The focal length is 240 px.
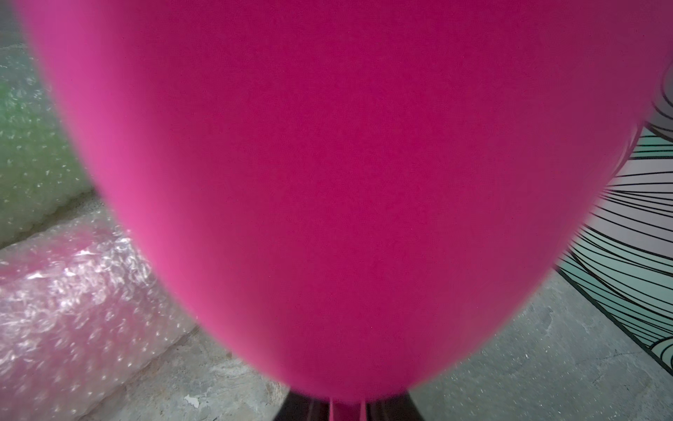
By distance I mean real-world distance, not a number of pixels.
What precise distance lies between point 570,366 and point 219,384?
0.384m

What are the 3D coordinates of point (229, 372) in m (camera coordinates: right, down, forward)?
(-0.086, 0.118, 0.183)

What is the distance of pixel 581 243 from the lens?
1.182 ft

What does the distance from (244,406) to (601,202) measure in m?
0.487

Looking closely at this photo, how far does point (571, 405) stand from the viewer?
0.255m

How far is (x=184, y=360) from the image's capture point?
0.585 ft

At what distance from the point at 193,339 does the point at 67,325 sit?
8.2 centimetres

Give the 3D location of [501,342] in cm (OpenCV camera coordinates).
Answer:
(18.5, 14.3, 27.0)

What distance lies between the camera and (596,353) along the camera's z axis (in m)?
0.304

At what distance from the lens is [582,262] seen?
0.367 meters

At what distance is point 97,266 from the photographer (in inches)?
4.93

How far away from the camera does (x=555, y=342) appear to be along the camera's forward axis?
0.293 m

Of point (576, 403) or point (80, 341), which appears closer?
point (80, 341)

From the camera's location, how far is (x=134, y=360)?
135 millimetres

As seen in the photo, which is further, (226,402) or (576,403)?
(576,403)

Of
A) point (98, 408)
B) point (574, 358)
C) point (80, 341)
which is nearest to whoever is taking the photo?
point (80, 341)

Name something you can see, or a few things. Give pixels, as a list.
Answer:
- bowl (327,182)

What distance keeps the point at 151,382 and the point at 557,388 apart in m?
0.393
